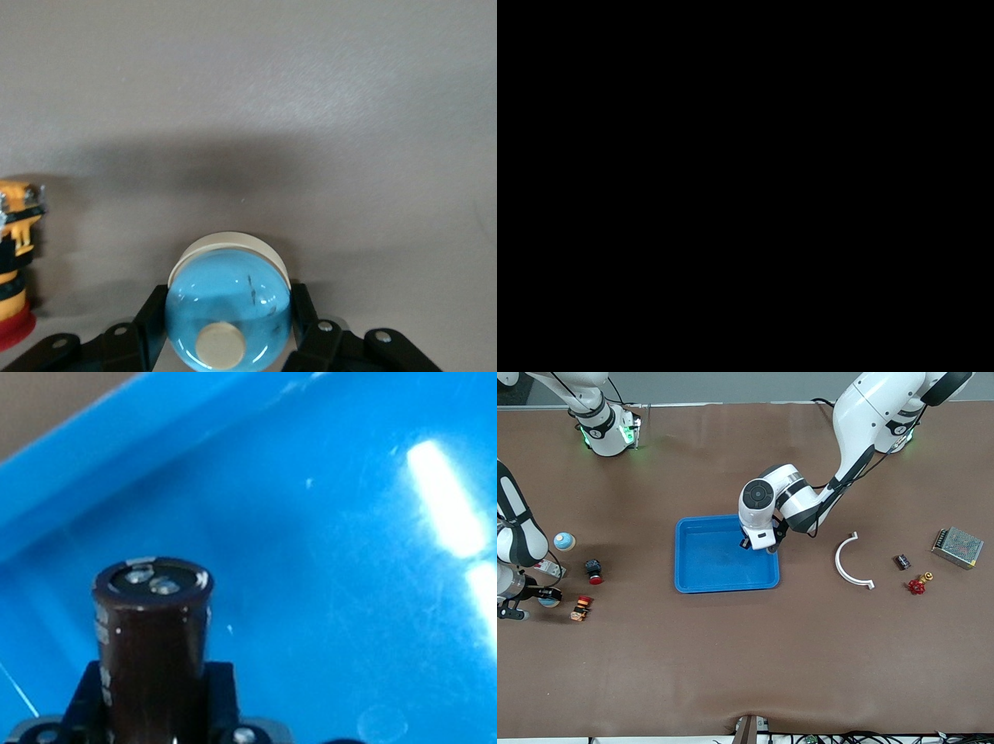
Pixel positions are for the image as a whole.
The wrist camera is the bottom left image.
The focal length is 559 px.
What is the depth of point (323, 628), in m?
0.178
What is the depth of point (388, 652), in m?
0.178
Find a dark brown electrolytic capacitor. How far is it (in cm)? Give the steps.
Position in the image: (150, 685)
Endpoints: (102, 689), (206, 689)
Apparent size = 206 - 102 = 104 px
Real size ≈ 2.4 cm
Distance = focal length · real size / apparent size = 559 · 2.4 / 104 = 12.9 cm
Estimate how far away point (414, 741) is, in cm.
18.5
